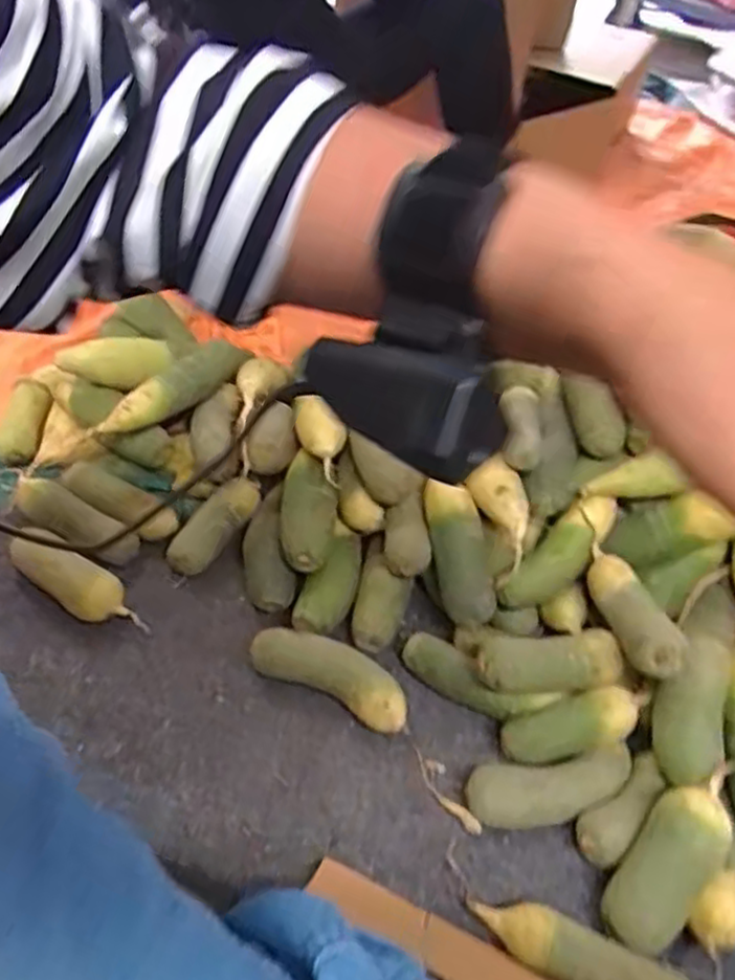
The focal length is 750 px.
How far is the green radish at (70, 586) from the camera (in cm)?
75.4
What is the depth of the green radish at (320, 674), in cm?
70.5
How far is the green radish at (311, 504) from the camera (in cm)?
77.5
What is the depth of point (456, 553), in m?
0.725
